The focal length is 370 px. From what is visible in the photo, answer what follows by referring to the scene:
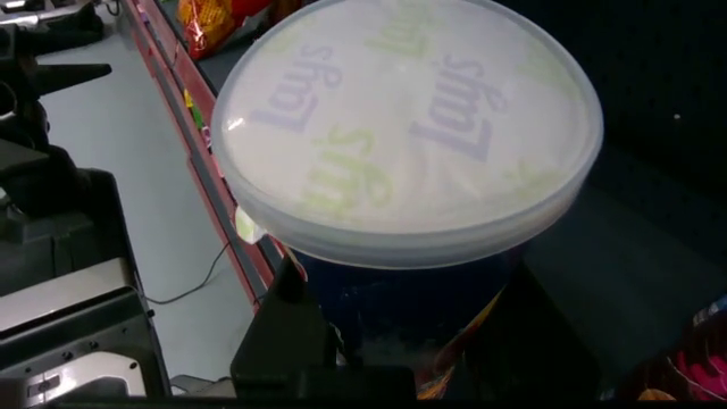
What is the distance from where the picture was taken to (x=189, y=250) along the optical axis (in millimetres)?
1309

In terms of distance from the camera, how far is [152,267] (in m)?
1.272

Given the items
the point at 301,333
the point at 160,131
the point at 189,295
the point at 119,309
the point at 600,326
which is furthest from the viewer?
the point at 160,131

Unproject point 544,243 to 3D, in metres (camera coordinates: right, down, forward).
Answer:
(0.160, 0.032, 0.330)

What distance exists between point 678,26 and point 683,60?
0.087 ft

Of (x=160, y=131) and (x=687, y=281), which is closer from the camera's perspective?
(x=687, y=281)

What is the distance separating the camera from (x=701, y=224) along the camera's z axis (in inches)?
12.31

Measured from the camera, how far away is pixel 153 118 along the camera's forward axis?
70.69 inches

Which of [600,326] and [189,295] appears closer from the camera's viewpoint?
[600,326]

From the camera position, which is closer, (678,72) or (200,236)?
(678,72)

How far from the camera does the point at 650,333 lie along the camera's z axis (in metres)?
0.276

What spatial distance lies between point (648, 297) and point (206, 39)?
0.621 m

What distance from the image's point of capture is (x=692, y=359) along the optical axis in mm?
154

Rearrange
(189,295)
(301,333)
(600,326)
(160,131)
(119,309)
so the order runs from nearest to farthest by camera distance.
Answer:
(301,333), (600,326), (119,309), (189,295), (160,131)

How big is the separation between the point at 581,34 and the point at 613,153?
12.0cm

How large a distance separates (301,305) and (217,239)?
4.427 ft

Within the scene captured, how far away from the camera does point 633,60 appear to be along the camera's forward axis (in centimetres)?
32.4

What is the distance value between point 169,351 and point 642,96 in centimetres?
126.8

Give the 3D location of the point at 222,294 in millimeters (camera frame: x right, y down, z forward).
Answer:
(-469, 287, 1217)

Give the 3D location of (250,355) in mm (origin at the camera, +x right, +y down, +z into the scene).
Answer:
(-23, 30, 75)

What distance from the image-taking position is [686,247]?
0.322m

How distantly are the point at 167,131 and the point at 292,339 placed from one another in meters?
1.921

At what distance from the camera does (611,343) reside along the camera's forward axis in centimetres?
27.3
